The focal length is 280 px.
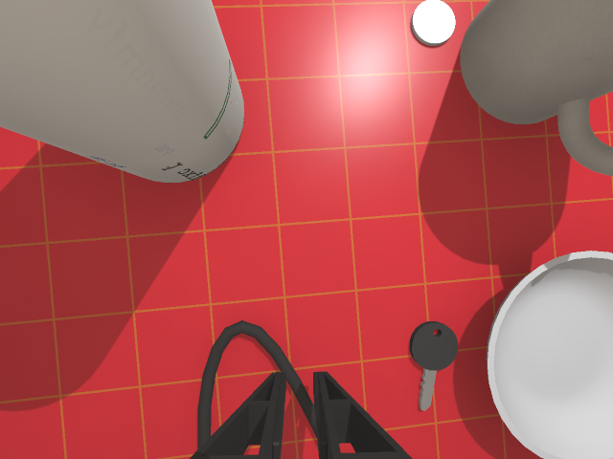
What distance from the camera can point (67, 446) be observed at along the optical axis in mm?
129

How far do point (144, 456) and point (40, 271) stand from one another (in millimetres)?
98

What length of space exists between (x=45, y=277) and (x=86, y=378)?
0.05 metres

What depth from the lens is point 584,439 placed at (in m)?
0.13

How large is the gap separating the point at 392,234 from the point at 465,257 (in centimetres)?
4.0

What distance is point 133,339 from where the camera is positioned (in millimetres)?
131

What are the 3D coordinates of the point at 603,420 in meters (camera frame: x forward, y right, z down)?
(0.136, 0.144, 0.093)

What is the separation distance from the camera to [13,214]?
127 millimetres

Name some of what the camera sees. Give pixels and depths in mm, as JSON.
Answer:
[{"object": "can", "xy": [122, 83], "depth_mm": 54}, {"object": "key", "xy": [432, 355], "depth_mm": 137}, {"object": "coin", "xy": [433, 22], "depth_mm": 138}, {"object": "bowl", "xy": [557, 358], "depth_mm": 141}]

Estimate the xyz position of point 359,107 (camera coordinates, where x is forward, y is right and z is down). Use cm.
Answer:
(13.8, 2.6, -6.0)

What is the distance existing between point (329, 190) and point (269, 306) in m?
0.06

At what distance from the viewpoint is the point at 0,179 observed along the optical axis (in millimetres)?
126

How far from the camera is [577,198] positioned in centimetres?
14.6

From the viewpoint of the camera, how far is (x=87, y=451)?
12.9 cm

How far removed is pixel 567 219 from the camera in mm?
145
